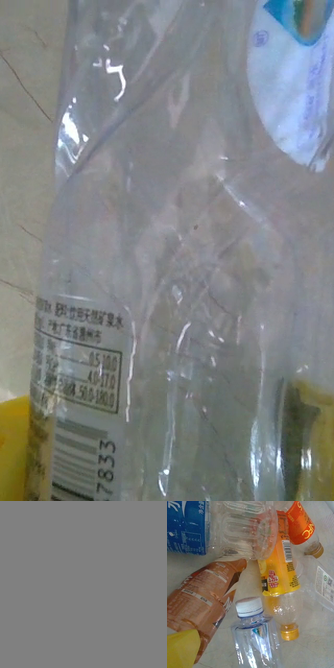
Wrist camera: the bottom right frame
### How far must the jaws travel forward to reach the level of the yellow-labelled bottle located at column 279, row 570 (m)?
0.121 meters.

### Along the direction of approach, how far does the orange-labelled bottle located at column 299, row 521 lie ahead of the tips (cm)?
20.6 centimeters.

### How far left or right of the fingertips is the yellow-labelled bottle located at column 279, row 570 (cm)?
Right 1.8 centimeters.

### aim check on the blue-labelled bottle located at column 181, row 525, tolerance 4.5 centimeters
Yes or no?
No.

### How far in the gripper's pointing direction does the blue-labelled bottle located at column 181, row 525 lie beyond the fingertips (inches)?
2.2 inches.

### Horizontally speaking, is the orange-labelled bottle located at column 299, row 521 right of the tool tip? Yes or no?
Yes.

